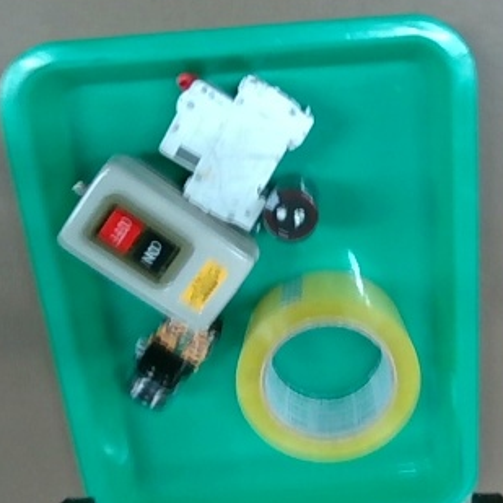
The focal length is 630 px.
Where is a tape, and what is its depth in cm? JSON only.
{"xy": [349, 425], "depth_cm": 40.3}
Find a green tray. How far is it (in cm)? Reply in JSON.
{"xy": [183, 474], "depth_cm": 44.9}
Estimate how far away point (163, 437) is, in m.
0.439
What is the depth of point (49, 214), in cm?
35.7
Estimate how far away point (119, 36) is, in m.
0.336
